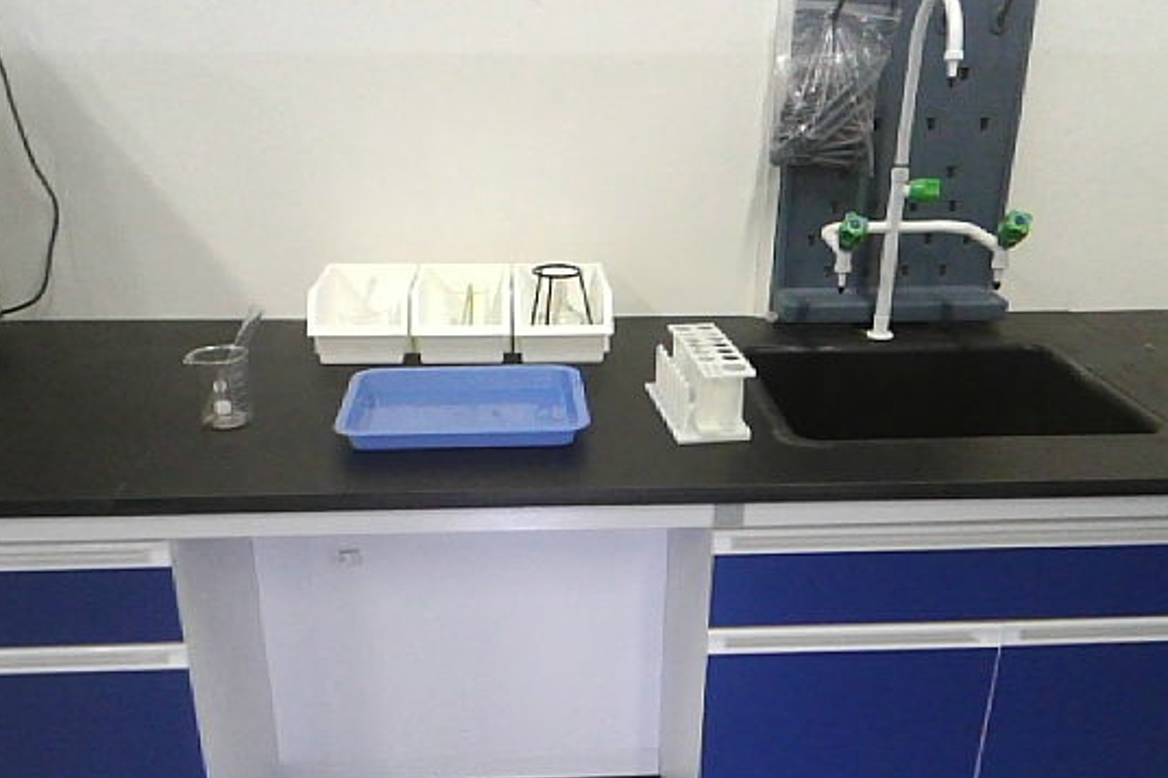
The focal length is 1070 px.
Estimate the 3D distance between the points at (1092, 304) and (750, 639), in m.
1.080
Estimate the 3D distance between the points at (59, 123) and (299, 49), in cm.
41.9
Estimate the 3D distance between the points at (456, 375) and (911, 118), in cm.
89.3
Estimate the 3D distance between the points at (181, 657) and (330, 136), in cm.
92.6
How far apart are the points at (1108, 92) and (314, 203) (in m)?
1.355
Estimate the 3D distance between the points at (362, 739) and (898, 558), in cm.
98.5
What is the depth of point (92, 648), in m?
1.389
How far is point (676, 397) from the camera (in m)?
1.453
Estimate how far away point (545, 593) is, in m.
1.754
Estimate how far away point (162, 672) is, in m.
1.407
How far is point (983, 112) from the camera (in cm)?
179.0
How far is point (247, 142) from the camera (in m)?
1.821
